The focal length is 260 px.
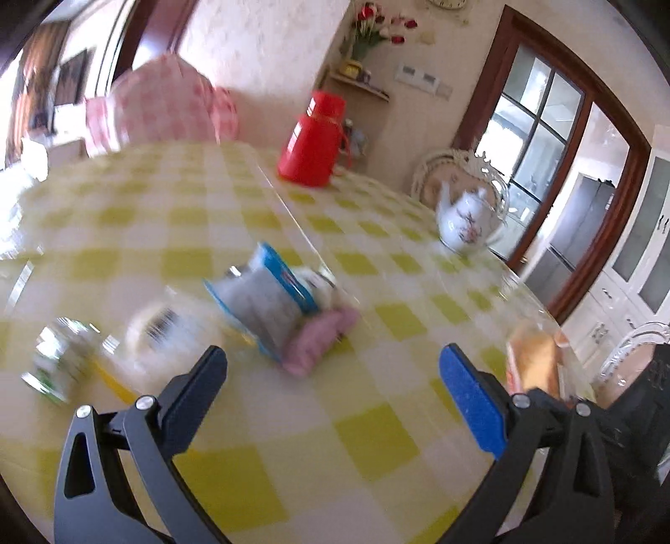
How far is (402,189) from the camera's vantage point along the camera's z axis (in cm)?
139.8

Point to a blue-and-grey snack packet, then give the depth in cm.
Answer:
(268, 297), 19.1 cm

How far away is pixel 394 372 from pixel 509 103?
1814 mm

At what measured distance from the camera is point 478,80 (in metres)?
0.98

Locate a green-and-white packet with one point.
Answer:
(59, 360)

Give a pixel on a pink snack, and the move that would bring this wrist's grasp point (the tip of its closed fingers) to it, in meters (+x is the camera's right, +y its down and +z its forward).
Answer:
(318, 339), offset (-0.013, 0.017, 0.072)

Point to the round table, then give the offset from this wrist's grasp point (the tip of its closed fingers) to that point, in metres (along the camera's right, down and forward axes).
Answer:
[377, 427], offset (0.033, 0.083, 0.043)

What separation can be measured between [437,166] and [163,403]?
1476 mm

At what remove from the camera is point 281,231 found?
372mm

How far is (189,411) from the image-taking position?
7.2cm

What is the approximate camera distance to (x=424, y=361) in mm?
252

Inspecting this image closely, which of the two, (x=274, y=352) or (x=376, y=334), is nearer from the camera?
(x=274, y=352)

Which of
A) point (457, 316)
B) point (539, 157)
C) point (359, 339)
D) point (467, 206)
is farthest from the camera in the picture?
point (539, 157)

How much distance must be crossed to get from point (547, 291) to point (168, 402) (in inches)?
121.62

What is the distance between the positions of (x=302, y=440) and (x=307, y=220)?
0.35m

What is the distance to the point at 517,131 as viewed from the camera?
3.835ft

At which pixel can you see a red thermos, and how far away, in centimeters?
[312, 140], 53.5 centimeters

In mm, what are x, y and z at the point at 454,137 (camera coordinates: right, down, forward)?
(669, -778, 1186)

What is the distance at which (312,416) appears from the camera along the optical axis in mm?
166

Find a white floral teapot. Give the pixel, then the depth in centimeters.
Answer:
(469, 222), 53.1 centimeters

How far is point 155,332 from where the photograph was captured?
0.416ft

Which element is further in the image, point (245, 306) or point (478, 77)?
point (478, 77)

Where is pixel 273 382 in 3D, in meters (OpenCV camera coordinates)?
(-0.046, 0.080, 0.179)
